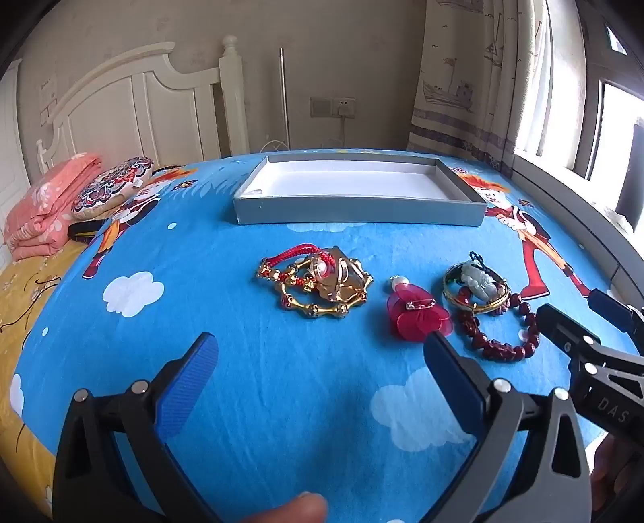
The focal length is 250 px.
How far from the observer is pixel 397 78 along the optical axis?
0.743m

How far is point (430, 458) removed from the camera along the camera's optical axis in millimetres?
93

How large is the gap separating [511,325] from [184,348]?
0.250 m

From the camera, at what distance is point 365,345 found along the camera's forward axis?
0.501 feet

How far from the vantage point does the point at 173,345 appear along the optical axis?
0.150m

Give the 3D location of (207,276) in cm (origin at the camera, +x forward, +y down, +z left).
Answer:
(20.5, 1.0, 10.1)

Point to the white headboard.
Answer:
[133, 105]

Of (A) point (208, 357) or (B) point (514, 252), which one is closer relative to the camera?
(A) point (208, 357)

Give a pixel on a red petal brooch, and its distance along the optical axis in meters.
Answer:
(416, 311), 0.145 meters

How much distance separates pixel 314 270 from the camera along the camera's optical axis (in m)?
0.194

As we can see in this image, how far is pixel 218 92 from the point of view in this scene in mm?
733

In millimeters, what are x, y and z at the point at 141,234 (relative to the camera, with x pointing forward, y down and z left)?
(267, -41, 240)

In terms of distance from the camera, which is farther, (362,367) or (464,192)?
(464,192)

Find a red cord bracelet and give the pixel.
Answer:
(292, 253)

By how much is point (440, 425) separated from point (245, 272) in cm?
18.7

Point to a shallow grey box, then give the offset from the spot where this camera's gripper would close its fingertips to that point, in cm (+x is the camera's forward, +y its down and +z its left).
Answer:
(362, 211), offset (11.8, -9.0, -4.3)

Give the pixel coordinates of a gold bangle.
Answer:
(476, 283)

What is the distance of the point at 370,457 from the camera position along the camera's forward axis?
3.88 inches

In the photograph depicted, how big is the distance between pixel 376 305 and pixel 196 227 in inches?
8.76

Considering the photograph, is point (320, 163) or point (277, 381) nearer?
point (277, 381)

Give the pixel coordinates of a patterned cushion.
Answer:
(112, 185)

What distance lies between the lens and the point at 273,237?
245 mm

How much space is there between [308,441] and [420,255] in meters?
0.182
